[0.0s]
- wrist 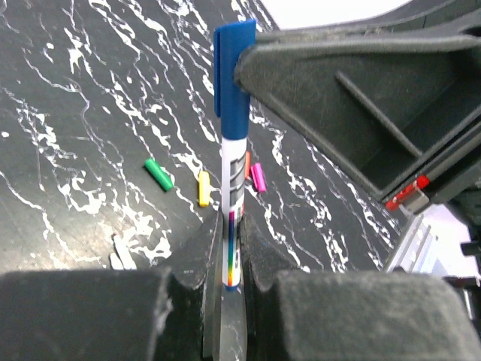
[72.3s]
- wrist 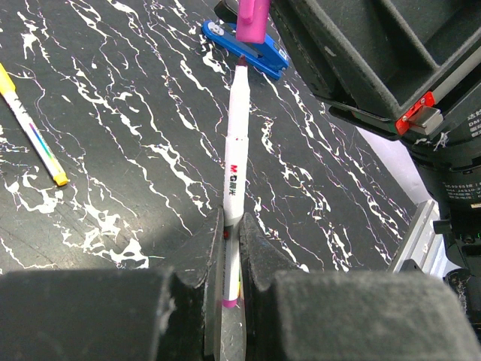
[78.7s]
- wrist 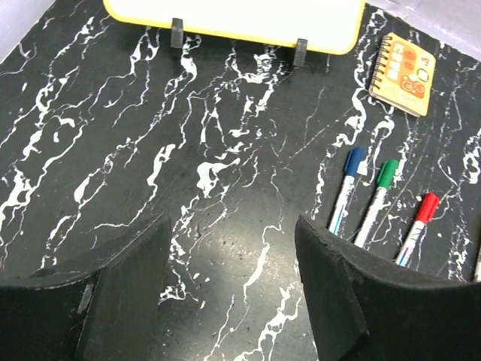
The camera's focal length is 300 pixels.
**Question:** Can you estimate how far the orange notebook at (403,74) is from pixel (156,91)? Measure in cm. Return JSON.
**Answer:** {"estimate_cm": 32.4}

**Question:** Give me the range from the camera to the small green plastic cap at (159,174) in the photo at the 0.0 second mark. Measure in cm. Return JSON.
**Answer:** {"estimate_cm": 33.6}

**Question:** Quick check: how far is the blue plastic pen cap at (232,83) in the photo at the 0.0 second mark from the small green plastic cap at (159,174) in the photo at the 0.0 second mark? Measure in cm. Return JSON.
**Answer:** {"estimate_cm": 24.7}

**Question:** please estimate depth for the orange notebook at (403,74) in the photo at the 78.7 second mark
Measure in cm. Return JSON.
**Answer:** {"estimate_cm": 39.2}

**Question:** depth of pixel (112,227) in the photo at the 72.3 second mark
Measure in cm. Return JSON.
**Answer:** {"estimate_cm": 27.4}

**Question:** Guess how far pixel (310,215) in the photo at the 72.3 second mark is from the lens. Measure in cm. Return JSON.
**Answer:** {"estimate_cm": 41.6}

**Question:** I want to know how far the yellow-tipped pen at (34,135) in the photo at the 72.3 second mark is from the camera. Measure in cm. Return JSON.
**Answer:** {"estimate_cm": 26.3}

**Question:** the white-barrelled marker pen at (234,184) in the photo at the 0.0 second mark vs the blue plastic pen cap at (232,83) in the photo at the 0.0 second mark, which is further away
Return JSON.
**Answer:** {"estimate": "white-barrelled marker pen"}

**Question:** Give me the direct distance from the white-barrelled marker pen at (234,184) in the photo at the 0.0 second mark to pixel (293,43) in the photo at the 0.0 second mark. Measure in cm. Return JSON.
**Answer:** {"estimate_cm": 5.9}

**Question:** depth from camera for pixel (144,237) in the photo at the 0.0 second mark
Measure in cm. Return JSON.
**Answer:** {"estimate_cm": 30.9}

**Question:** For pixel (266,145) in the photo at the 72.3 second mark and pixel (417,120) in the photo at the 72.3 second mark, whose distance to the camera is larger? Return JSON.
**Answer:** {"estimate": "pixel (266,145) in the photo at the 72.3 second mark"}

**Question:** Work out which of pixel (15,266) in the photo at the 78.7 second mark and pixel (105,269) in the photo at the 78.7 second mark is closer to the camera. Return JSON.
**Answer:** {"estimate": "pixel (105,269) in the photo at the 78.7 second mark"}

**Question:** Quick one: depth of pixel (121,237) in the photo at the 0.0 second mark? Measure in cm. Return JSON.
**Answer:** {"estimate_cm": 29.6}

